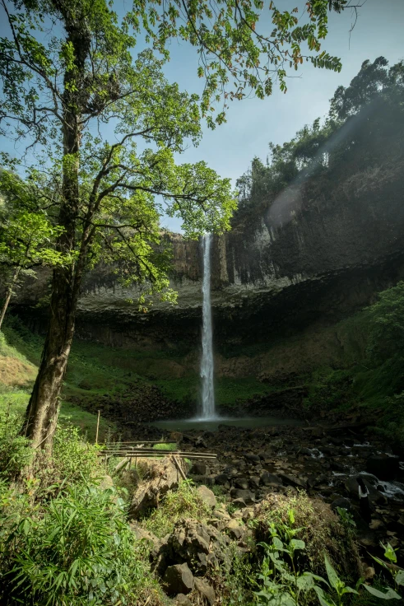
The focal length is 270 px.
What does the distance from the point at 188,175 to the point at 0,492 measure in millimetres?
6688

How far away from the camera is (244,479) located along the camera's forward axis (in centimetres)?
635

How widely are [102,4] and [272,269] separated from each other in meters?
20.9

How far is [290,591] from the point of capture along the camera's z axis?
211 cm

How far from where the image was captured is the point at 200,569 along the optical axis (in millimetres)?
2955

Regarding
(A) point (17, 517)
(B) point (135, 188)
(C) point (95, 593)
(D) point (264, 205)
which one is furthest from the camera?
(D) point (264, 205)

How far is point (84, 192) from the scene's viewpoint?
23.1 ft

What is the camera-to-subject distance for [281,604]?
1.82m

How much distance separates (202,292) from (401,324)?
672 inches

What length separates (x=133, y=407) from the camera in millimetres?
18885

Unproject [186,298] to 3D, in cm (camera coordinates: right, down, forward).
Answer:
(-151, -47, 2593)

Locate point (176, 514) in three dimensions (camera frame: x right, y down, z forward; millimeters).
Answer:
(-394, 3266, 4194)

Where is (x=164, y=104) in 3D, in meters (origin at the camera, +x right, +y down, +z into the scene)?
(-0.92, -4.93, 6.58)

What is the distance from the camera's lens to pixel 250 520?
3.46m

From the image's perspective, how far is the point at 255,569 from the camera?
9.47 feet

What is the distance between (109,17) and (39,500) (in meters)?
8.06

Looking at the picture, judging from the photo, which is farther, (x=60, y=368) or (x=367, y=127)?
(x=367, y=127)

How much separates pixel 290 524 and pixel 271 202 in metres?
25.5

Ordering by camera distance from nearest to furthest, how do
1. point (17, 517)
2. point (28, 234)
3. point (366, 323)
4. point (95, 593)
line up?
point (95, 593), point (17, 517), point (28, 234), point (366, 323)

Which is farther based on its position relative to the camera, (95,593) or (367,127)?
(367,127)

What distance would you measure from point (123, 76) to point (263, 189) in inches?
948

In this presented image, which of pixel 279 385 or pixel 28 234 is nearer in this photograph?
pixel 28 234

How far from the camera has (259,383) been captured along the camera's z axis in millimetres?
24009
